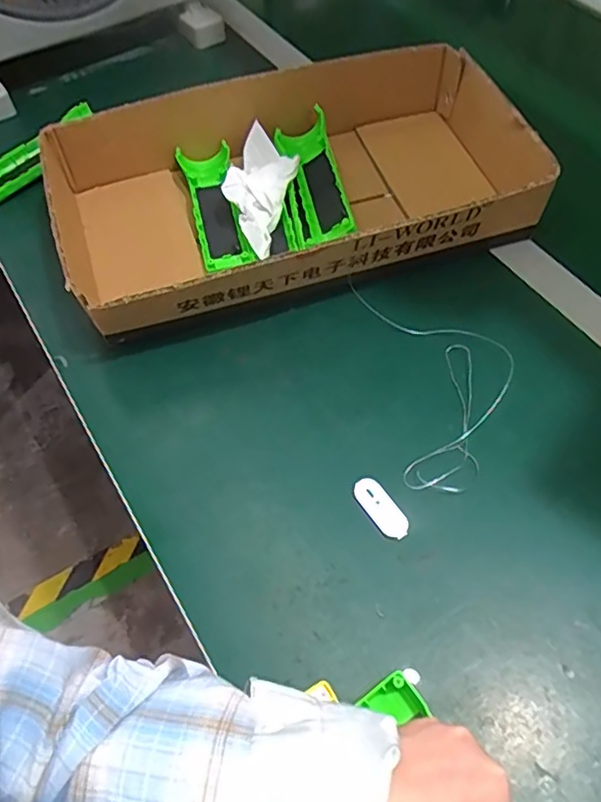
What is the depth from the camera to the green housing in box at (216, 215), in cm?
57.6
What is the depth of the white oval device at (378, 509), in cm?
43.5
